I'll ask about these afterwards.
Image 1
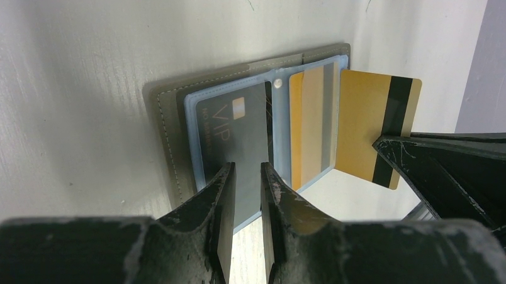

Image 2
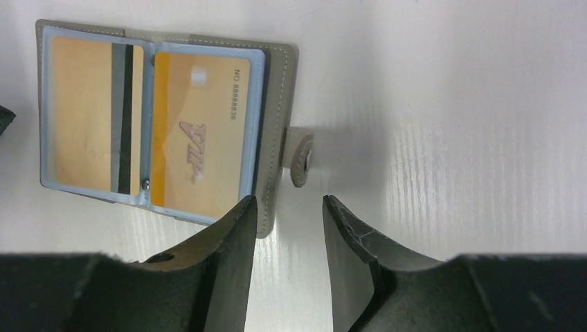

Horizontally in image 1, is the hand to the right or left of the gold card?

left

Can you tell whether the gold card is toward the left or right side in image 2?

left

